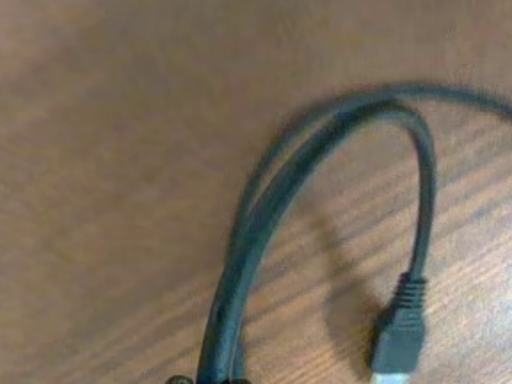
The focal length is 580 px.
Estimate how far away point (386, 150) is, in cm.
25.5
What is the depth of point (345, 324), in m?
0.247
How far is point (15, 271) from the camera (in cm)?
26.0
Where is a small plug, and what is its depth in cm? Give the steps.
Pixel: (399, 345)
Edges: (377, 328), (424, 339)
Span in pixels = sqrt((424 - 377)^2 + (339 - 328)^2) = 48 px
Actual span: about 2.0 cm
Distance from the camera = focal length * actual span / span in pixels = 580 * 2.0 / 48 = 24.2 cm
